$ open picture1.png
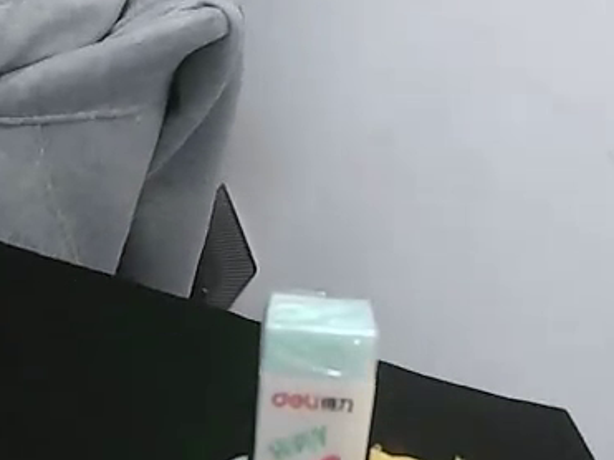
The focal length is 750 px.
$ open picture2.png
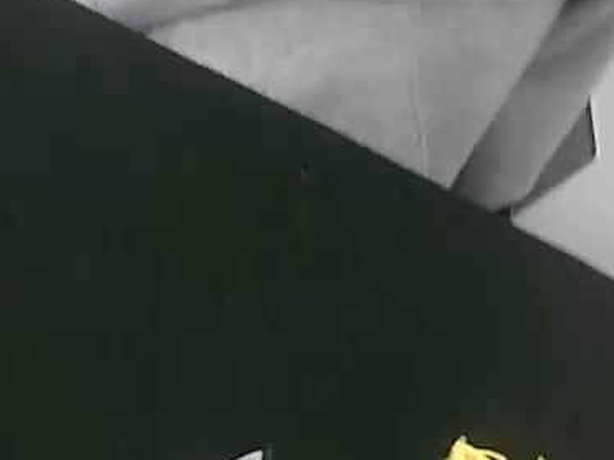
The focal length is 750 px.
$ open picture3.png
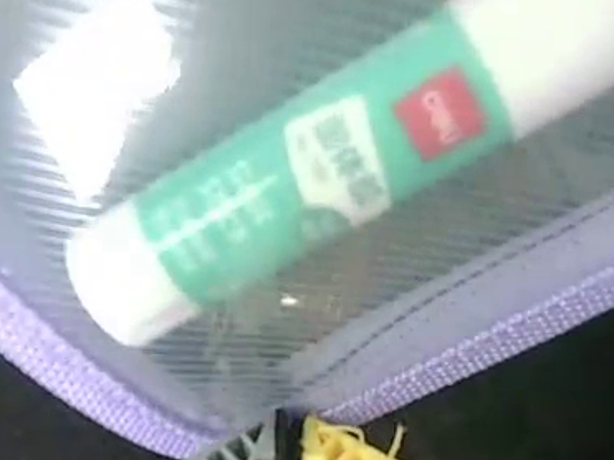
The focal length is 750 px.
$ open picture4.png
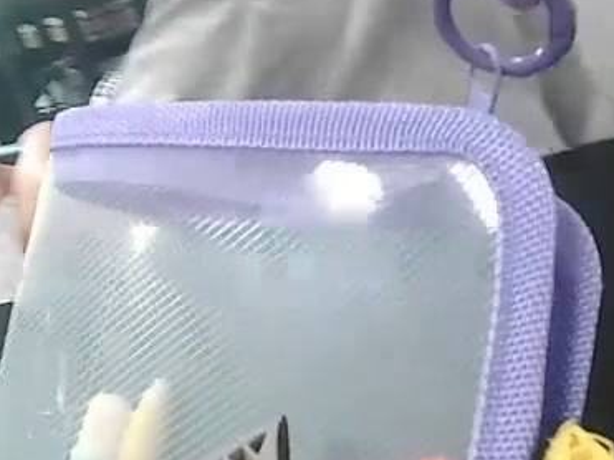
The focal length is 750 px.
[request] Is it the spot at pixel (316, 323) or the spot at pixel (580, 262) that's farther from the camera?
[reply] spot at pixel (316, 323)
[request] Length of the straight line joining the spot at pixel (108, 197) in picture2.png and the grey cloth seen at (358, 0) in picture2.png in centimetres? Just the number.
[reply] 18.5
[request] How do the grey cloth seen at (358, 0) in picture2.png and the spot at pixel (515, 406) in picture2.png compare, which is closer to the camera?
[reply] spot at pixel (515, 406) in picture2.png
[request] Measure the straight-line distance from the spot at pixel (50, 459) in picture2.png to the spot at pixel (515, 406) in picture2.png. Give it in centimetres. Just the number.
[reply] 21.1
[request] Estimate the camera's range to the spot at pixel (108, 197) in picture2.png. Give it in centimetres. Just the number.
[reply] 29.9
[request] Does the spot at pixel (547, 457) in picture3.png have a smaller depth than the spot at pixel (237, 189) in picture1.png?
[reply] Yes
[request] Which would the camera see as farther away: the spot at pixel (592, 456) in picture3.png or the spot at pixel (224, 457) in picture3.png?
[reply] spot at pixel (592, 456) in picture3.png
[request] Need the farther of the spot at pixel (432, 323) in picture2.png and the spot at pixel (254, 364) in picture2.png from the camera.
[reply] spot at pixel (432, 323) in picture2.png
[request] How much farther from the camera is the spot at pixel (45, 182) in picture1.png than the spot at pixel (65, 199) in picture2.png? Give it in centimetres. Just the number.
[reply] 21.2
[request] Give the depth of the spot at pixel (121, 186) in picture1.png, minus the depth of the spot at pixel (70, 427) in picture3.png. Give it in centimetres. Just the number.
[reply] 38.9
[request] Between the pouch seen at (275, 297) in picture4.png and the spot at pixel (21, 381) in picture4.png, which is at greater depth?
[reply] spot at pixel (21, 381) in picture4.png
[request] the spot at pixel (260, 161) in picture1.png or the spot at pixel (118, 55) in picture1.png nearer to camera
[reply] spot at pixel (118, 55) in picture1.png
